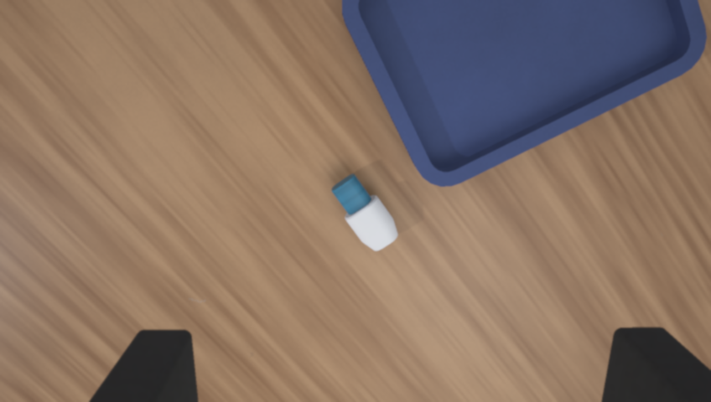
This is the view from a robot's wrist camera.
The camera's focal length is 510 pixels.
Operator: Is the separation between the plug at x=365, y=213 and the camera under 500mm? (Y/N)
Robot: Y
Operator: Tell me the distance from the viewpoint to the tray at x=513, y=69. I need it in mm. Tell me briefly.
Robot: Maybe 186mm.
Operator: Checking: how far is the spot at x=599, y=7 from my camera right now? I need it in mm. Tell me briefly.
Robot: Roughly 180mm from the viewpoint.
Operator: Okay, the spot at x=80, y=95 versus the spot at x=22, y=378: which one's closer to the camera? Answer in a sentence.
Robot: The closer one is the spot at x=80, y=95.
